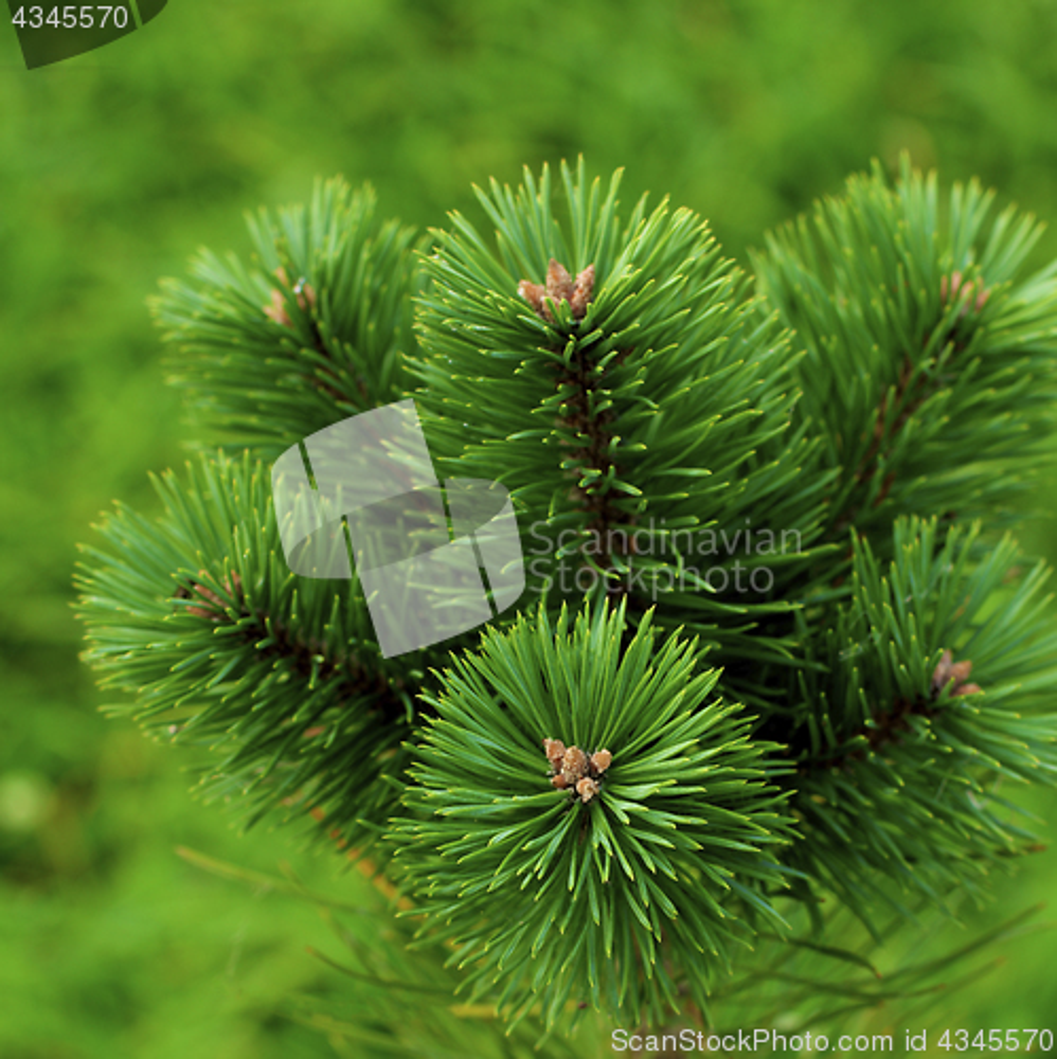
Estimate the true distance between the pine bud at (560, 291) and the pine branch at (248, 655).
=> 4.1 inches.
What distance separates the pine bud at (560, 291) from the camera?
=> 11.9 inches.
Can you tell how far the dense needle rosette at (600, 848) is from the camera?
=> 11.5 inches.
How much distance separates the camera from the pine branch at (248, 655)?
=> 12.4 inches.
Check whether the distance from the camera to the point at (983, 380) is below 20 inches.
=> Yes.
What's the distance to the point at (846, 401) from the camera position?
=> 14.1 inches.
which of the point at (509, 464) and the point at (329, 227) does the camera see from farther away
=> The point at (329, 227).
